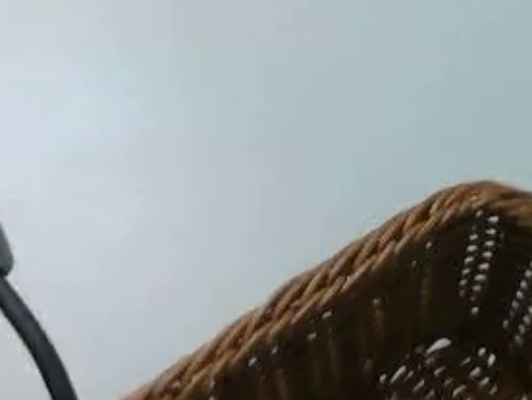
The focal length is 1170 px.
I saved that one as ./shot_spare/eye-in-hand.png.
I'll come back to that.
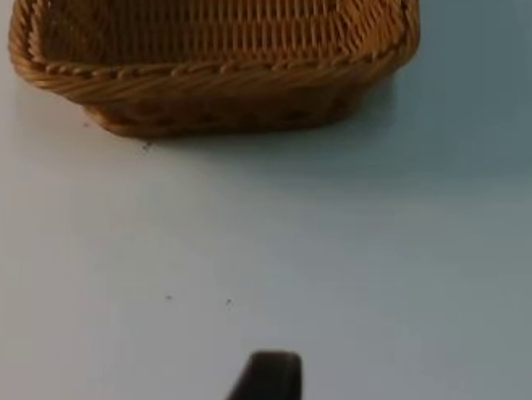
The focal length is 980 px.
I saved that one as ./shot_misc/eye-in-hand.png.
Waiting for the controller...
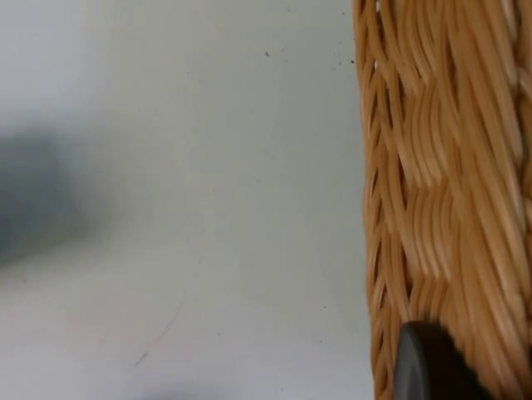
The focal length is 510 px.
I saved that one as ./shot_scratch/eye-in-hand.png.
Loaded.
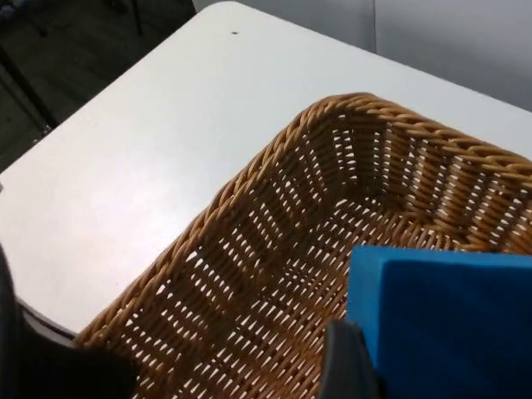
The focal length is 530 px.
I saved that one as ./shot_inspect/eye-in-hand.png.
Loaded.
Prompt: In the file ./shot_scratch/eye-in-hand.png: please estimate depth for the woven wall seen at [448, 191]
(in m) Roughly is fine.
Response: 0.11 meters

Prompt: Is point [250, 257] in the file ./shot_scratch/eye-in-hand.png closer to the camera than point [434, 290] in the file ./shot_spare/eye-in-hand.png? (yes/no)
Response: Yes

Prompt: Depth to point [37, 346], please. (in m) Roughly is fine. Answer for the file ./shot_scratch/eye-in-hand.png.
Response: 0.20 meters

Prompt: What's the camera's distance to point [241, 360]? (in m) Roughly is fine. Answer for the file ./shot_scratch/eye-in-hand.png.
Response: 0.23 meters

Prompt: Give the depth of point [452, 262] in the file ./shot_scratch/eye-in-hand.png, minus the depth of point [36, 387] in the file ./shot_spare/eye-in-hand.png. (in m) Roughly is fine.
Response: -0.46 meters

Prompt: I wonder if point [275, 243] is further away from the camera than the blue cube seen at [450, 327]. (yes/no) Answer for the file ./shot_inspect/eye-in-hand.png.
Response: Yes

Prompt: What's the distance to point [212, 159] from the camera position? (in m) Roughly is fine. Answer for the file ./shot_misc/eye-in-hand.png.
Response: 0.51 meters

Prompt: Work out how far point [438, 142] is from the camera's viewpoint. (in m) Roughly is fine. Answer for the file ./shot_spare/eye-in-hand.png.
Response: 0.65 meters

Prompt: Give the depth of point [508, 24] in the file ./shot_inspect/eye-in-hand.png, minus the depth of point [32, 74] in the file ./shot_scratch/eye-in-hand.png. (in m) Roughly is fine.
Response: 0.36 meters

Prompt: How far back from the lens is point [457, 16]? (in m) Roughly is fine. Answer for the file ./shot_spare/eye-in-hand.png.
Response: 0.70 meters

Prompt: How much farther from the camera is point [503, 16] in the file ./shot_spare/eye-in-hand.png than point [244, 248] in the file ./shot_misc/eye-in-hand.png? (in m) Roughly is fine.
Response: 0.22 meters

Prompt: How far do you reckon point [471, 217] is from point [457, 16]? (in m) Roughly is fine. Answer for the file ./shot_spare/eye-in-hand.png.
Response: 0.24 meters

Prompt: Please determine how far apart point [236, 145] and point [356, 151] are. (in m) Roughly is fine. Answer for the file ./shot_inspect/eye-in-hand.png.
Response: 0.22 meters

